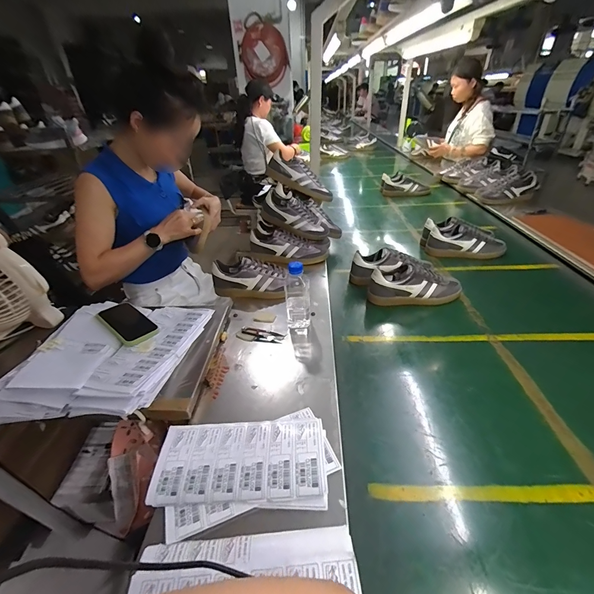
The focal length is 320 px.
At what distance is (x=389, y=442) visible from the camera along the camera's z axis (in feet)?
1.771

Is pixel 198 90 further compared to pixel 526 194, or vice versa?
pixel 526 194

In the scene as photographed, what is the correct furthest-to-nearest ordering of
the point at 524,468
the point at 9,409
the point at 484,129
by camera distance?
the point at 484,129 → the point at 9,409 → the point at 524,468

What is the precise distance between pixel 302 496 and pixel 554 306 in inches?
32.01

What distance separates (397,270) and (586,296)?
1.645ft

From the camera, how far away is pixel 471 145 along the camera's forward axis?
7.194ft

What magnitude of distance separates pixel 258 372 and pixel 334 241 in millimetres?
771

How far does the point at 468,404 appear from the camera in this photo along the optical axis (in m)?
0.591

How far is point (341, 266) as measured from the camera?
3.641 feet

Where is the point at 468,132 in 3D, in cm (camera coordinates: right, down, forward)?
(119.6, -114.8, 220.3)

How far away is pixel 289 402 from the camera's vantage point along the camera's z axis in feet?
1.947

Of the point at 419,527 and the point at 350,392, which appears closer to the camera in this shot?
the point at 419,527

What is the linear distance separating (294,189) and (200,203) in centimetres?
35.2

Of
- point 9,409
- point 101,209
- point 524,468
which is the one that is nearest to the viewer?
point 524,468

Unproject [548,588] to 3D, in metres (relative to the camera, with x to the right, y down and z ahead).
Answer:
(0.306, 0.354, 0.385)

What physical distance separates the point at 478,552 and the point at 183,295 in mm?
932

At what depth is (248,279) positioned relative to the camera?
87.7cm

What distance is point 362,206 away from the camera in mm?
1662

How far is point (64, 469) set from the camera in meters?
0.961

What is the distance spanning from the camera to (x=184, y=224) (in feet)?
2.890

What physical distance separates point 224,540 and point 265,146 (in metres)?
2.171

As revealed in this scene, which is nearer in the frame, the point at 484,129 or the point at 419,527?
the point at 419,527

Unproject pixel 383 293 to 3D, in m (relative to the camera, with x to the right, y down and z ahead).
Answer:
(0.237, -0.010, 0.872)
